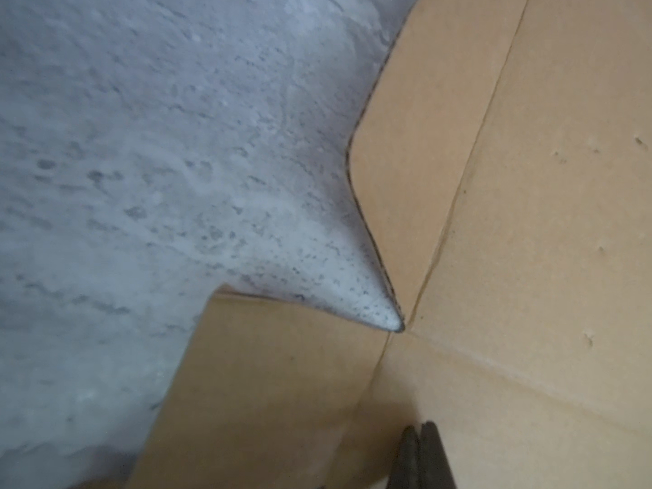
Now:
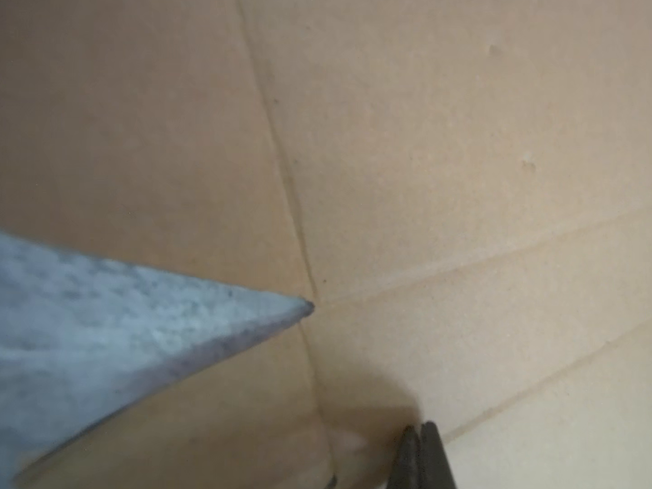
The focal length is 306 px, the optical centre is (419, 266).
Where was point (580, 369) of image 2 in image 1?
out of view
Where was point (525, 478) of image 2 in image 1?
out of view
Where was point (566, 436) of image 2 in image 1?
out of view
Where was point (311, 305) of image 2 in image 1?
moved
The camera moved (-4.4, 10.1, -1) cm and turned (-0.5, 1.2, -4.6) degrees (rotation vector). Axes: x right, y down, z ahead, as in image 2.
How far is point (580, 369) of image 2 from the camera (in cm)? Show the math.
Same point in image 1: out of view, so can't triangulate
Estimated depth ≈ 12.6 cm
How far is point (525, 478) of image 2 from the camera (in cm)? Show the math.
Same point in image 1: out of view, so can't triangulate
Estimated depth ≈ 11.7 cm
